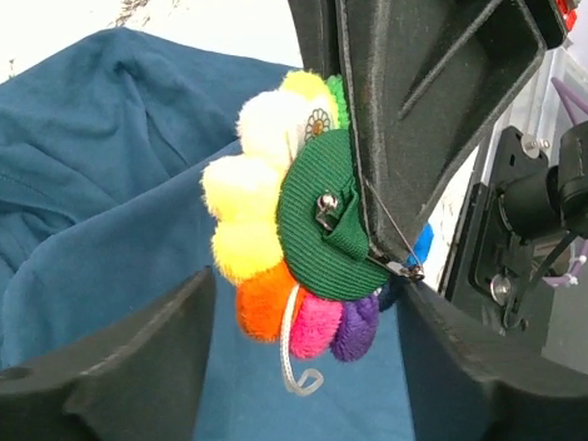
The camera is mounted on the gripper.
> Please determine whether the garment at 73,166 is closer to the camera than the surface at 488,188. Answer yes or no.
Yes
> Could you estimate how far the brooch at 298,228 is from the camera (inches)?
4.3 in
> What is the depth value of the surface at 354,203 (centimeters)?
11.8 cm
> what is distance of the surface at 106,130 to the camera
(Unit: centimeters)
31.9 cm
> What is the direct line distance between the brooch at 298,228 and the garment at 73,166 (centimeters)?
23.5 cm
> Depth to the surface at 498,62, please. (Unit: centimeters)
14.3 cm
